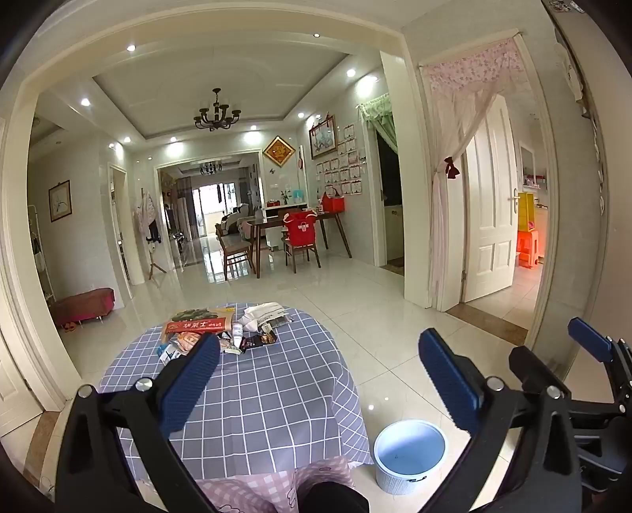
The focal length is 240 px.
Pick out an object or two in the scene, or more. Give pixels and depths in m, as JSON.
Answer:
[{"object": "pale blue bin", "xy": [409, 454], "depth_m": 0.686}, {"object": "glossy tiled floor", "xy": [395, 336], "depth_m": 1.622}, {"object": "dark printed wrapper", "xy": [260, 340], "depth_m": 0.517}, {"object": "low table", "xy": [276, 395], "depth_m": 0.358}, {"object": "orange snack wrapper", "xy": [185, 340], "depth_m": 0.454}, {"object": "small white bottle", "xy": [237, 334], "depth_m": 0.501}]

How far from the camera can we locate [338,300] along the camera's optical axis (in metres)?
2.293

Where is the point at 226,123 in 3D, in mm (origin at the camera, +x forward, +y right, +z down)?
(2710, -1226, -1908)

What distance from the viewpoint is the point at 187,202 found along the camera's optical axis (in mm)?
4666

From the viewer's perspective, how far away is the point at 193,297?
270.1cm

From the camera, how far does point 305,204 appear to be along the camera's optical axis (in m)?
4.774

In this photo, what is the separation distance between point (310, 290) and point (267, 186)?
9.621ft

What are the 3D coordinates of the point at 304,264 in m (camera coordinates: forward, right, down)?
(3.562, -0.195, -0.005)

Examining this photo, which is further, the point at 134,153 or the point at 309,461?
the point at 134,153

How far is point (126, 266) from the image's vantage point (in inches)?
128.54

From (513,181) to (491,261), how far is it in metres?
0.850

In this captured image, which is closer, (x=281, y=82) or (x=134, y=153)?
(x=281, y=82)

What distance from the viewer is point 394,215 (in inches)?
121.75

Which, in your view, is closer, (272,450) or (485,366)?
(272,450)

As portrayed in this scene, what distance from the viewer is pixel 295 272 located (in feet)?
10.720

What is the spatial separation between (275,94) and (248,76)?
0.743 metres

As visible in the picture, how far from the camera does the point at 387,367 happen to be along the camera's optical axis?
1.314m

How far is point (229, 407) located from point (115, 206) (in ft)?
14.208
